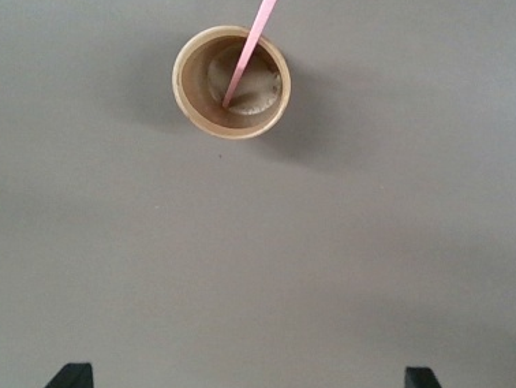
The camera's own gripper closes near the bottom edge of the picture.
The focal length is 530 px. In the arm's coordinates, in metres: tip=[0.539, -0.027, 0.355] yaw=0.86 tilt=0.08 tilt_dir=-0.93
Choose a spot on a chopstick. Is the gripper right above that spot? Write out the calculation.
Chopstick: pixel (260, 23)
Where the gripper would land: (280, 178)
Gap right in the image ≈ -0.009 m
Gap up in the image ≈ 0.128 m
Image right, in the arm's axes = (cos(yaw), sin(yaw)) = (cos(0.86), sin(0.86)) = (0.652, 0.758)
Image up, in the arm's axes = (-sin(yaw), cos(yaw)) = (-0.758, 0.652)
Move = gap right × image right + gap up × image up = -0.009 × (0.652, 0.758) + 0.128 × (-0.758, 0.652) = (-0.103, 0.077) m
Goal = tip + move = (0.539, -0.027) + (-0.103, 0.077) = (0.436, 0.050) m
Length of the move = √((-0.103)² + 0.077²) = 0.129 m
Lined up (within 0.02 m)? 0.129 ≥ 0.02, so no
